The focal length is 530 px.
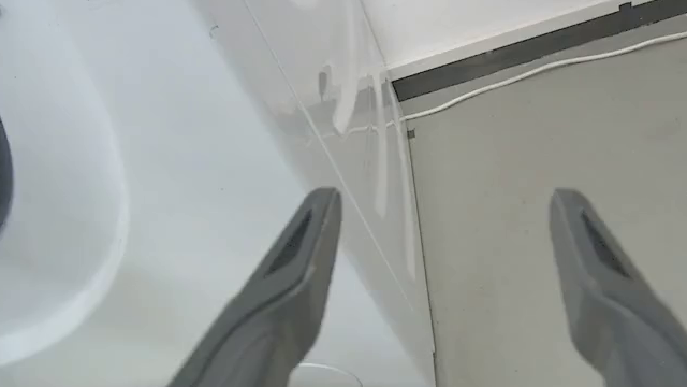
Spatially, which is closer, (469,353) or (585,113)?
(469,353)

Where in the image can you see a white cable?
[604,55]

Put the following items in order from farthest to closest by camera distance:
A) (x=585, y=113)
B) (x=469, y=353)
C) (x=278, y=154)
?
(x=585, y=113)
(x=469, y=353)
(x=278, y=154)

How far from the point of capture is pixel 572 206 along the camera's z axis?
0.10 metres

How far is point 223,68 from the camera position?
0.26 m

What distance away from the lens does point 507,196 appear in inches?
26.20

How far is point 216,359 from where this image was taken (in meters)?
0.08

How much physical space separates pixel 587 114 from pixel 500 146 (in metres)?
0.13

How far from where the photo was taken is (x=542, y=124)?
0.73 m

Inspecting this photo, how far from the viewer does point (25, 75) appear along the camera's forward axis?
0.29 metres

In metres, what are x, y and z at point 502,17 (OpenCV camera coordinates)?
(0.248, -0.276, 0.786)

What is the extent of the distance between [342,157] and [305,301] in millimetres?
318

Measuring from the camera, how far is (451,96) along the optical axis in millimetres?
858

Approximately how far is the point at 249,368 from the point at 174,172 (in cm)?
24.9

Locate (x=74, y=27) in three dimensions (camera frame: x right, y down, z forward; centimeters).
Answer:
(-11.9, -7.5, 25.1)

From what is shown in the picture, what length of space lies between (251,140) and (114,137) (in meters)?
0.07

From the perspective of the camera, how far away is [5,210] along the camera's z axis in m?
0.36

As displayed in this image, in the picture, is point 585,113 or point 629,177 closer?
point 629,177
